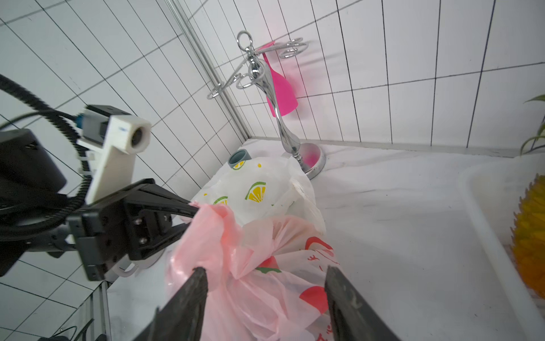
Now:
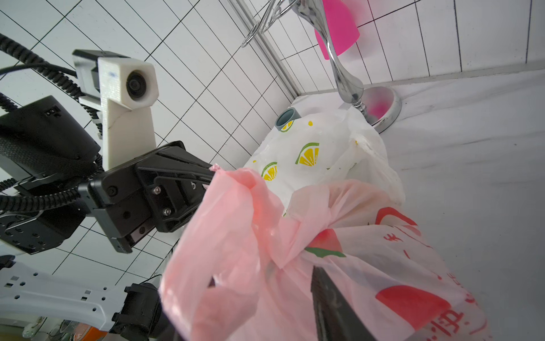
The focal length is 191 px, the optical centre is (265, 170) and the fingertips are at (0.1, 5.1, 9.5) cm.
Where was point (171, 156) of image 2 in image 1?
[153, 192]
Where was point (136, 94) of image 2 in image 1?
[133, 143]
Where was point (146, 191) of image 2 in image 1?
[129, 222]
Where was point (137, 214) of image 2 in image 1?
[116, 242]
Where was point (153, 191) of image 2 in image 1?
[136, 222]
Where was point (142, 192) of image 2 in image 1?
[124, 222]
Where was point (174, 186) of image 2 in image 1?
[152, 218]
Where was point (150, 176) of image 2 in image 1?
[135, 208]
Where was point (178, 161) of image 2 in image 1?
[161, 197]
